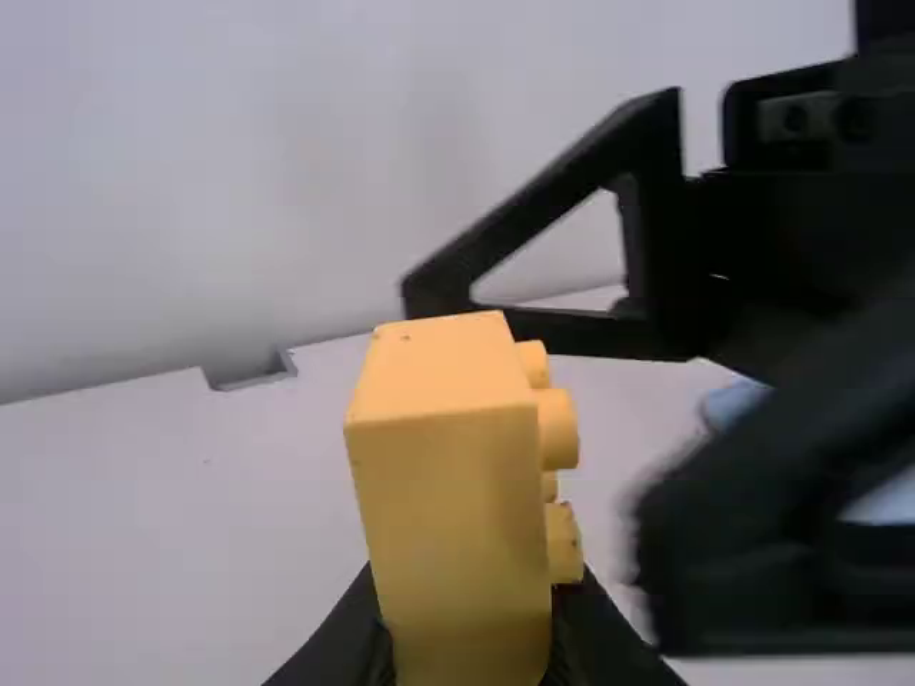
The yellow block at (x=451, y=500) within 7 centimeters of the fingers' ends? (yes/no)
yes
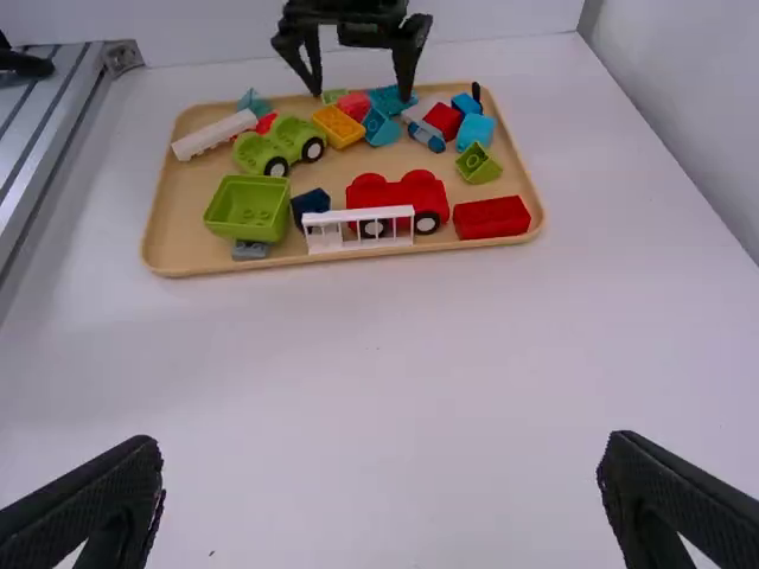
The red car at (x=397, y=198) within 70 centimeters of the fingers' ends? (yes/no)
yes
